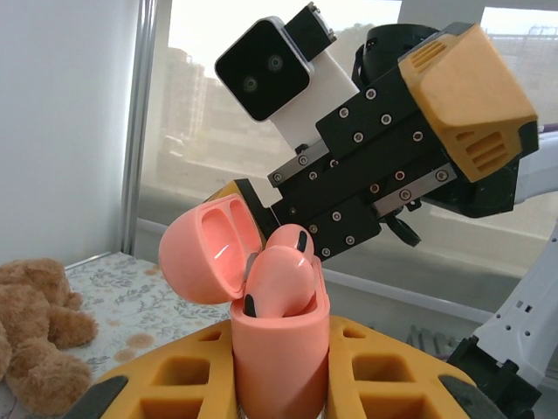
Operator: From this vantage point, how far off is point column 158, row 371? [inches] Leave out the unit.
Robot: 2.6
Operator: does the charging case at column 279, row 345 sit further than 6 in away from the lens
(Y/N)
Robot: N
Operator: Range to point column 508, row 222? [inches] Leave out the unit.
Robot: 28.1
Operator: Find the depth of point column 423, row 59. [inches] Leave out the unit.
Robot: 4.5
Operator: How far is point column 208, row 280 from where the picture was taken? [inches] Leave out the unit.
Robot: 2.8
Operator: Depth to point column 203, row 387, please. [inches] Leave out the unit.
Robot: 2.4
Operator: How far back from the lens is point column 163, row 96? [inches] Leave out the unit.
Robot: 33.8
